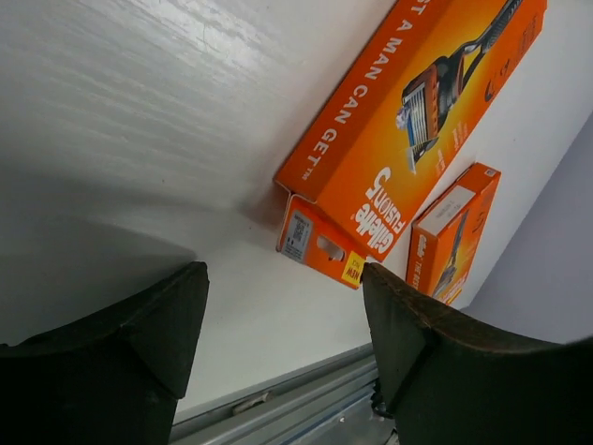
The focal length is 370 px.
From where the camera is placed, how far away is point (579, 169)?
2.228 ft

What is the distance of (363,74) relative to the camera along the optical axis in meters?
0.151

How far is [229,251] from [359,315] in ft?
0.606

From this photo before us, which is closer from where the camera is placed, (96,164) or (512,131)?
(96,164)

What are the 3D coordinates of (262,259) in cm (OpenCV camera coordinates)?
(-1.6, 1.8, 17.8)

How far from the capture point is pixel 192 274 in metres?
0.129

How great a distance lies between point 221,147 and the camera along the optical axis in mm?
129

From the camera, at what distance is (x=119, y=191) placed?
0.364ft

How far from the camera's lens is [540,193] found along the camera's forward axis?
678mm

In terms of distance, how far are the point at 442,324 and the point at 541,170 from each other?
0.625m

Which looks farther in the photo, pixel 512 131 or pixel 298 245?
pixel 512 131

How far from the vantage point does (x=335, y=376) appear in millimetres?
340

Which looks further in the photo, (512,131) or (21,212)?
(512,131)

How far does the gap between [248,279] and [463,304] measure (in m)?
0.627

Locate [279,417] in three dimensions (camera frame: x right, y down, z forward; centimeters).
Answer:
(-1.3, 15.4, 28.6)

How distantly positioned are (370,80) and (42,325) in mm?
146

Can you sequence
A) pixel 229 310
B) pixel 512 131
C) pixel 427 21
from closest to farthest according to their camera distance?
pixel 427 21 < pixel 229 310 < pixel 512 131

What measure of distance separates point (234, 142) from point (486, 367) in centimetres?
10.7

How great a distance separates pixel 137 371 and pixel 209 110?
0.079 meters

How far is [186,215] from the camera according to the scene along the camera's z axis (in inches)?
5.25

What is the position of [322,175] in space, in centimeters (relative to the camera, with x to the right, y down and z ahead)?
(1.0, -1.8, 14.5)

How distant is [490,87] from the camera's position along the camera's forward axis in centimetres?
20.7

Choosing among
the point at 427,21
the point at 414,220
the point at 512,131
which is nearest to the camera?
the point at 427,21
